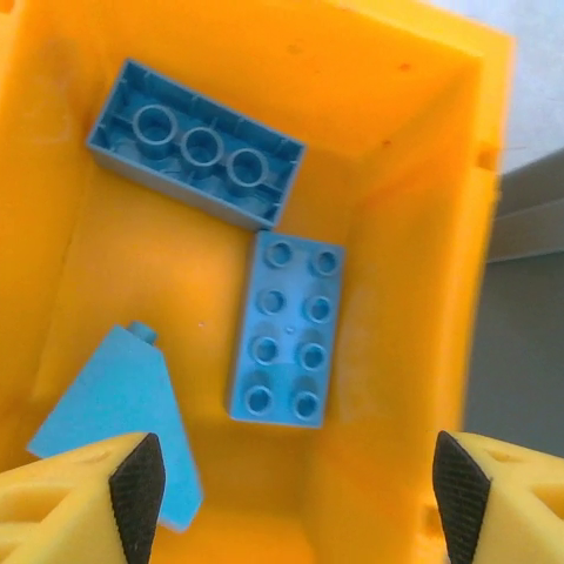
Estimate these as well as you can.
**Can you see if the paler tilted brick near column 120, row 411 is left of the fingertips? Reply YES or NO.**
YES.

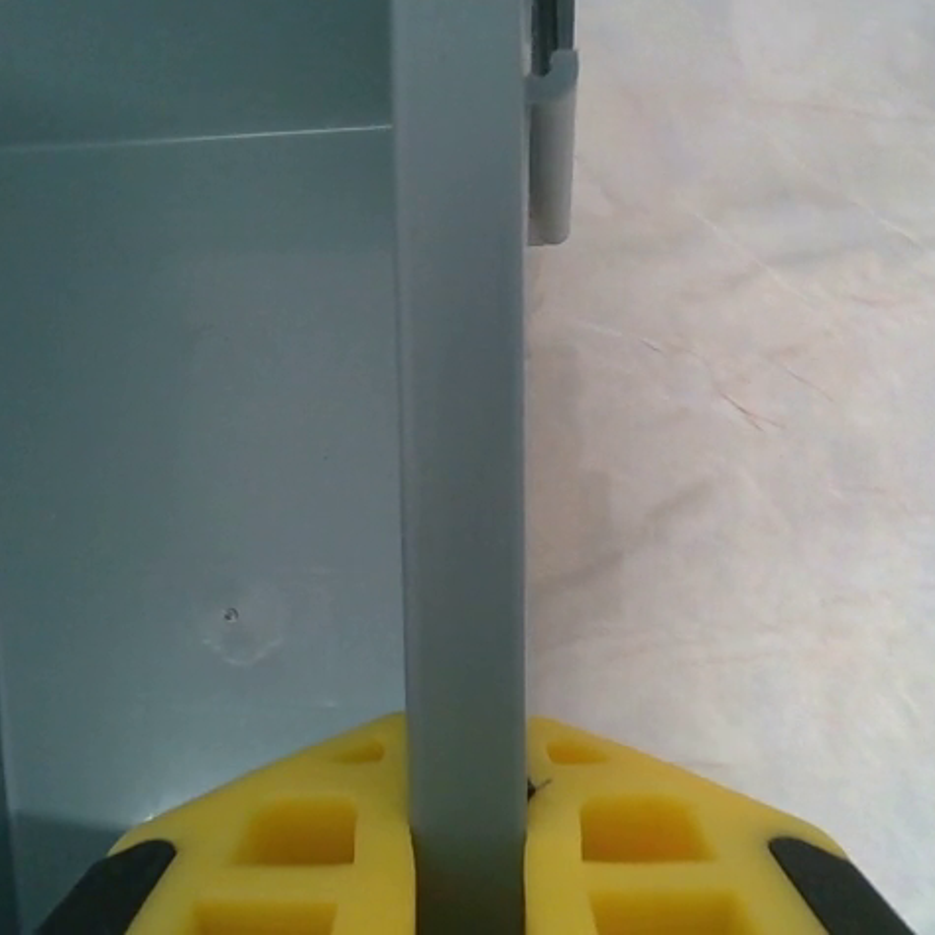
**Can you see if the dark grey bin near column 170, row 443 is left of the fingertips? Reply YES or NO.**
YES.

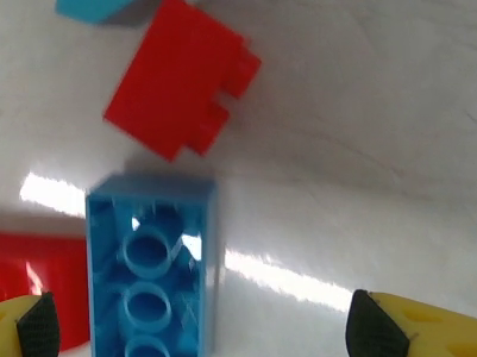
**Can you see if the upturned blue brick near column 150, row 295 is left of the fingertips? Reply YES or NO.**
YES.

